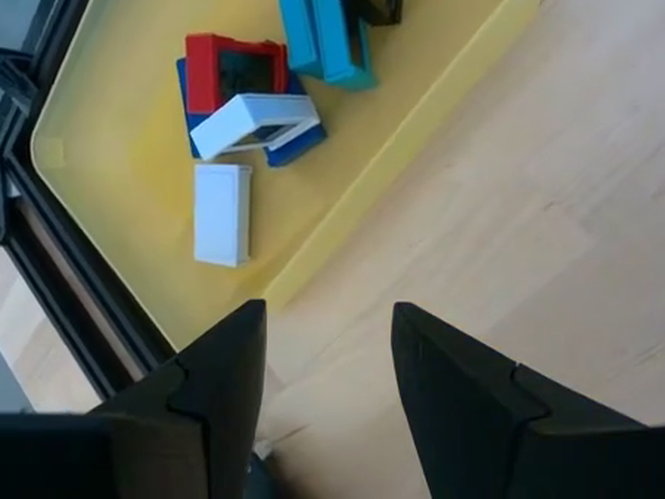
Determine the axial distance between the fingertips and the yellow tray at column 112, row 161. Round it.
10 inches
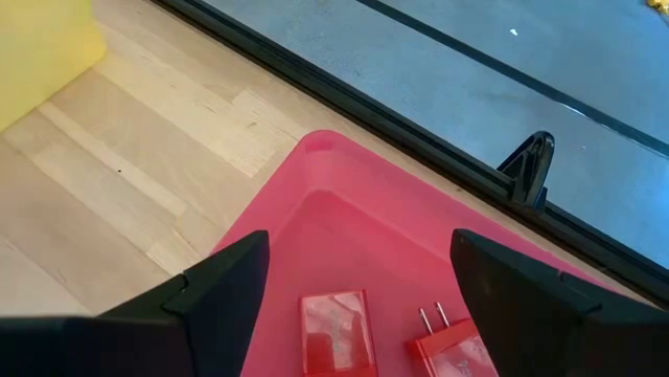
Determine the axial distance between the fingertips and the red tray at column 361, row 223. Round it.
6 inches
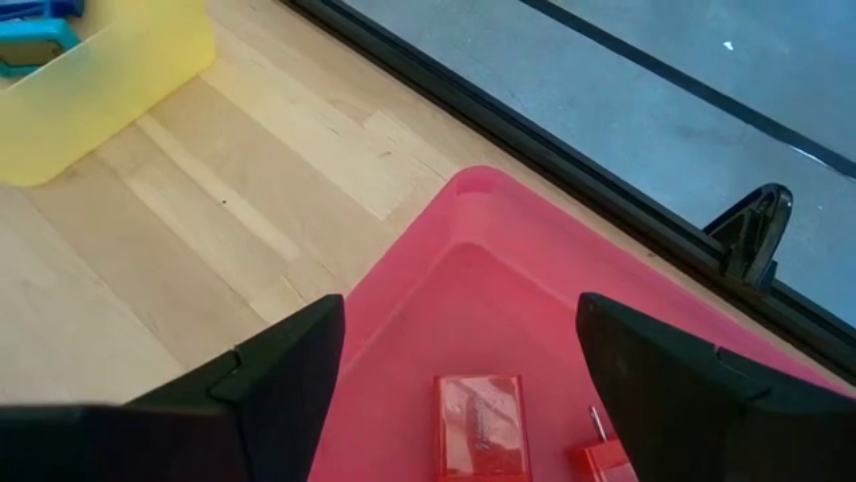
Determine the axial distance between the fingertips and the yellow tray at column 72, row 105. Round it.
7 inches
